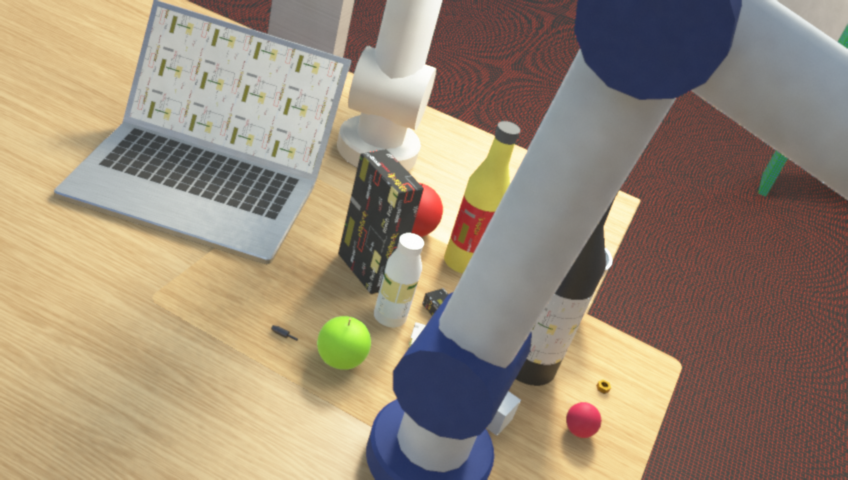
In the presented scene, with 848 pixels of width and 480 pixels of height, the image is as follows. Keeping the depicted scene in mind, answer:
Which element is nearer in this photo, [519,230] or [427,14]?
[519,230]

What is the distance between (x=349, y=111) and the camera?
1.548 meters

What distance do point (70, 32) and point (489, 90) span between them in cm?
223.6

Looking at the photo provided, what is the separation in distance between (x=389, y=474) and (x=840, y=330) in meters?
2.353

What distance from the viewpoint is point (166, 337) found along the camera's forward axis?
1.039 meters

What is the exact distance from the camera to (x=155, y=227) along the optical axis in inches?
46.39

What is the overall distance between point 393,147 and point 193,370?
55.1cm

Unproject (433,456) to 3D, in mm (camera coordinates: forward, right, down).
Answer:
(918, 10, 226)

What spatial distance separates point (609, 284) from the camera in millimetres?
2729

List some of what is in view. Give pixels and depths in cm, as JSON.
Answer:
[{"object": "bottle", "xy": [481, 198], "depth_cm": 118.6}, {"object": "laptop", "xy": [215, 135], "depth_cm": 133.6}]

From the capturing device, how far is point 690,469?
2199 millimetres

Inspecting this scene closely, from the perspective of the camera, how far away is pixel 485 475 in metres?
0.946

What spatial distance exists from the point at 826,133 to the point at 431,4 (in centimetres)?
78.8

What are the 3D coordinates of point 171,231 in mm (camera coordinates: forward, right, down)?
(1177, -338, -11)

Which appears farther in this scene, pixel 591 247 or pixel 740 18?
pixel 591 247

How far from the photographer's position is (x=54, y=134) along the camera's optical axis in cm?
129.6

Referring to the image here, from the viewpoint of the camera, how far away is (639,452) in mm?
1072

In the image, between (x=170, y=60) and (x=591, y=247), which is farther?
(x=170, y=60)
